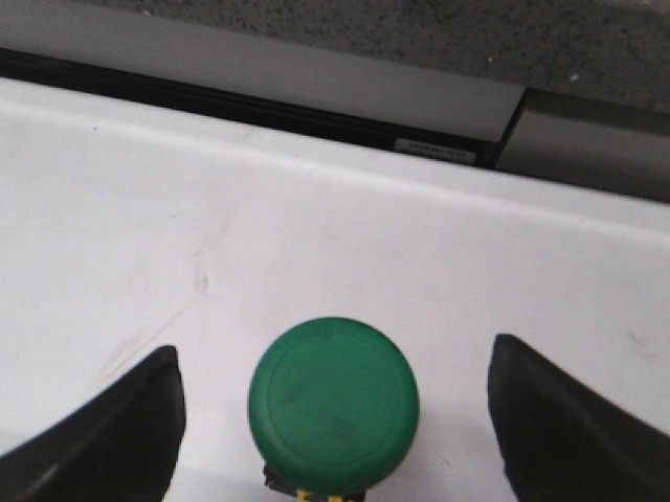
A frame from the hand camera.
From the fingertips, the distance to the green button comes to 5 millimeters.
